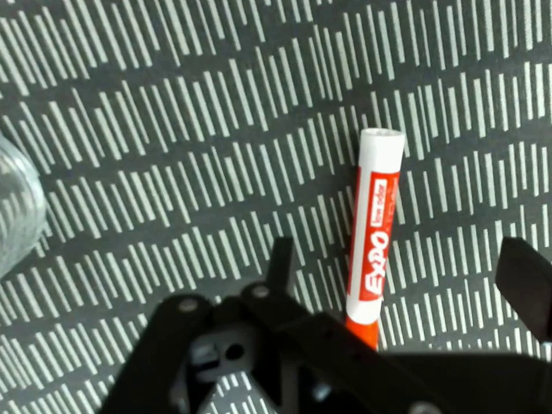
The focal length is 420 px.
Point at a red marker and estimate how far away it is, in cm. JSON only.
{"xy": [383, 141], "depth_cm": 17.2}
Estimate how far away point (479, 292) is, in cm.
22.2
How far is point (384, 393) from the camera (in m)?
0.074
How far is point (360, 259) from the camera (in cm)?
18.7
